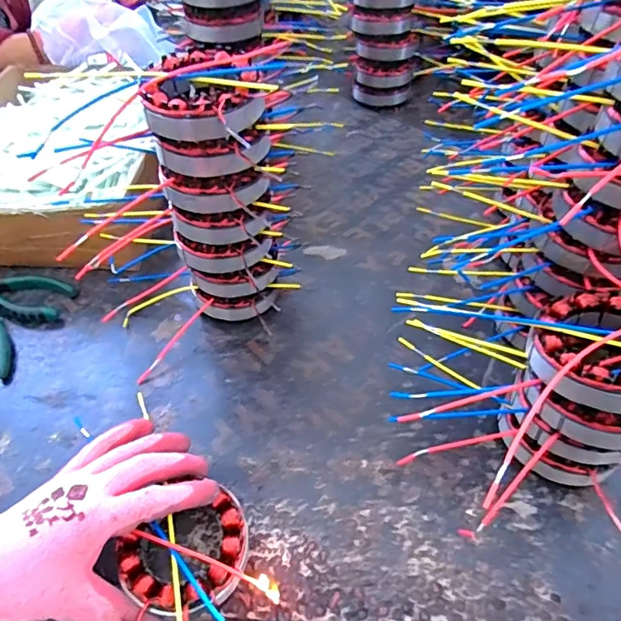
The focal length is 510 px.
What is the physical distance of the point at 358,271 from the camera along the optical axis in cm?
54.7

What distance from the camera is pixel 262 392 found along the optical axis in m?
0.445

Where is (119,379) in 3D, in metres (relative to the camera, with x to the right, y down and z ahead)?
(-0.175, 0.063, 0.454)

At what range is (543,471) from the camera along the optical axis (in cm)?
39.8

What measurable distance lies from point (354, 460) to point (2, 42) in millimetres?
786

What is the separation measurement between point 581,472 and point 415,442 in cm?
11.6

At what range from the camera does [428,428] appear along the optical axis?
0.423 meters

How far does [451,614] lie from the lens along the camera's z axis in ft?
1.098

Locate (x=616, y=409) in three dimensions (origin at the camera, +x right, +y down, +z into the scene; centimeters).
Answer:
(18.4, 6.0, 31.8)

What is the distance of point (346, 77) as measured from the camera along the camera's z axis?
793mm

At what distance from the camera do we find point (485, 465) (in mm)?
402

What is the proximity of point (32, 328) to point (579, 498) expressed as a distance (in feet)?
1.640

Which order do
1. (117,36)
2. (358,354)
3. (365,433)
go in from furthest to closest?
(117,36) > (358,354) > (365,433)

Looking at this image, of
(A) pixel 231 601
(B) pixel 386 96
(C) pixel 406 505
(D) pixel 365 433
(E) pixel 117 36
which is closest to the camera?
(A) pixel 231 601

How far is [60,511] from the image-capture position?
29.7cm

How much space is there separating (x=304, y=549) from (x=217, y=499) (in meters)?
0.072

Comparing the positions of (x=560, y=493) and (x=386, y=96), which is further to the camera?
(x=386, y=96)

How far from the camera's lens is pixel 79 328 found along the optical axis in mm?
490

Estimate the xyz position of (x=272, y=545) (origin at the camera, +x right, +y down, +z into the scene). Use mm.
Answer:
(-28, 168, 361)

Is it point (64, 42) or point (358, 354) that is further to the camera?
point (64, 42)

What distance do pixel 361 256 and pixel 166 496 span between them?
0.335 m

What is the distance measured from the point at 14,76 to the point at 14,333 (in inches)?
15.32

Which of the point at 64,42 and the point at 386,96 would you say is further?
the point at 386,96
